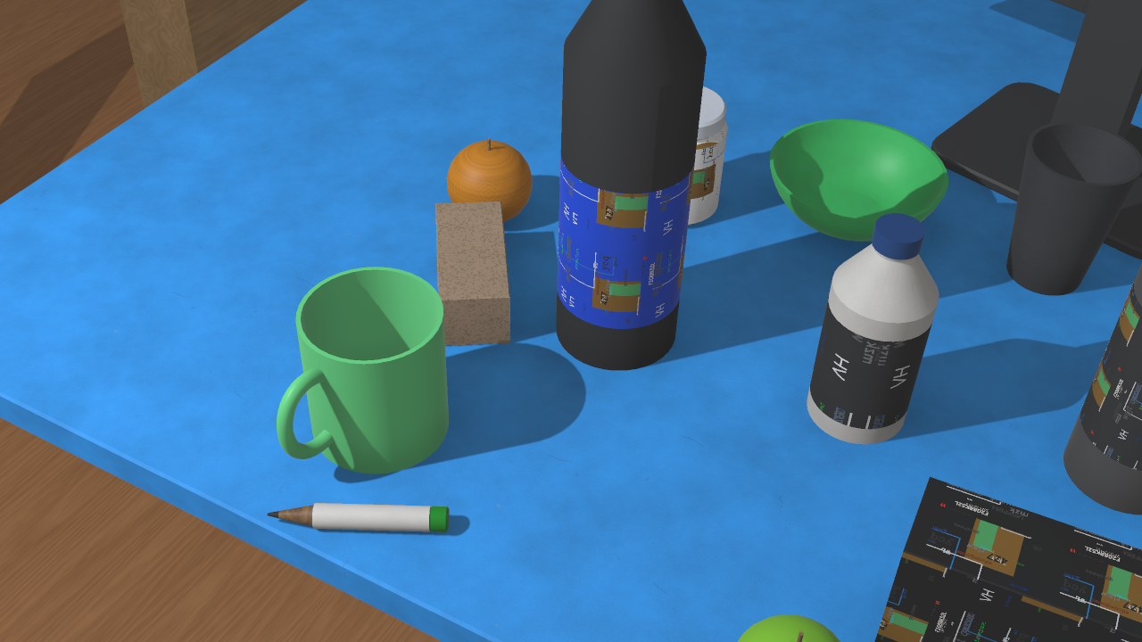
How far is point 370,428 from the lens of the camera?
2.689 ft

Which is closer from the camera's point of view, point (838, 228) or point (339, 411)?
point (339, 411)

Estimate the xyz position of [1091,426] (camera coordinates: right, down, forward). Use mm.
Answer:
(330, 67, 830)

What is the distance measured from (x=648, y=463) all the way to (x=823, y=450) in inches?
4.67

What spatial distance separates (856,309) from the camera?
813mm

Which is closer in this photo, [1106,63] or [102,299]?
[102,299]

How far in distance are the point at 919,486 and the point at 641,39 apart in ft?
1.122

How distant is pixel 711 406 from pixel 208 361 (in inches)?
13.96

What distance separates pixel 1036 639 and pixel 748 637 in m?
0.149

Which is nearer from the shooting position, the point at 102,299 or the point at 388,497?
the point at 388,497

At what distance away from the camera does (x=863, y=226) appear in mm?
994

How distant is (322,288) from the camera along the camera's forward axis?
2.748 feet

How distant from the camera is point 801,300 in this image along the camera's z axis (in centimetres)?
99.0

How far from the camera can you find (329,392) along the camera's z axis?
0.807m

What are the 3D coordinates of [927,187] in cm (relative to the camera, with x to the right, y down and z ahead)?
(28.8, -10.8, 105.6)

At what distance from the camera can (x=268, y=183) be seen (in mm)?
1082

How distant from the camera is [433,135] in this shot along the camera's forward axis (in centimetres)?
114.1
